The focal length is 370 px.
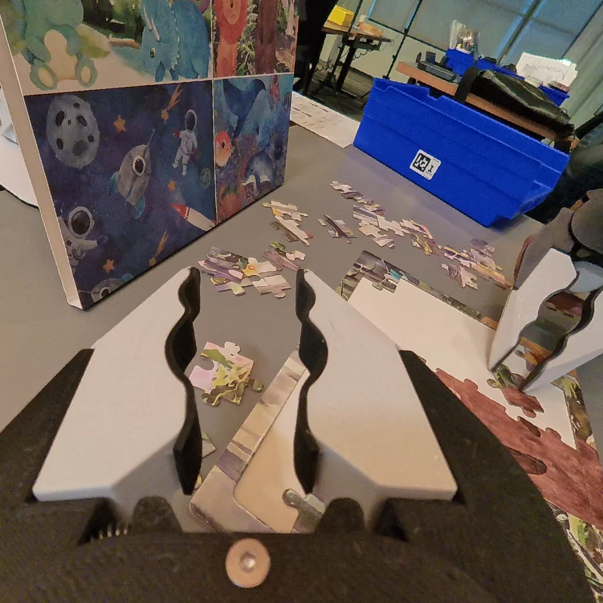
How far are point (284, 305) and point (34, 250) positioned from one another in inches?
6.86

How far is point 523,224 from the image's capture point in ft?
2.209

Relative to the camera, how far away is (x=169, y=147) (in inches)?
9.33

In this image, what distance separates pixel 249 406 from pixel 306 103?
29.89 inches

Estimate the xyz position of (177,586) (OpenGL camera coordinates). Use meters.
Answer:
(-0.016, -0.037, -0.045)

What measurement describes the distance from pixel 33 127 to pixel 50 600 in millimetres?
177

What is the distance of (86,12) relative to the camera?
6.26 inches

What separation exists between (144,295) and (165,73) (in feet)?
0.443

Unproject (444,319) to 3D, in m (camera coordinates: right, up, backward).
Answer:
(0.123, -0.017, -0.352)

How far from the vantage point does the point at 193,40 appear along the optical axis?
0.762 ft

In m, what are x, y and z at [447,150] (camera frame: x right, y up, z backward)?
(0.207, 0.221, -0.586)

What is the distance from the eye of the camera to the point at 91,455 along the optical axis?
63 mm

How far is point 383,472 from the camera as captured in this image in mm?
68

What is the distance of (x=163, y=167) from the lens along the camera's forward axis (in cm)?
23.6

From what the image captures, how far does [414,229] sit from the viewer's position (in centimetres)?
48.7

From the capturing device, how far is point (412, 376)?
0.090 meters
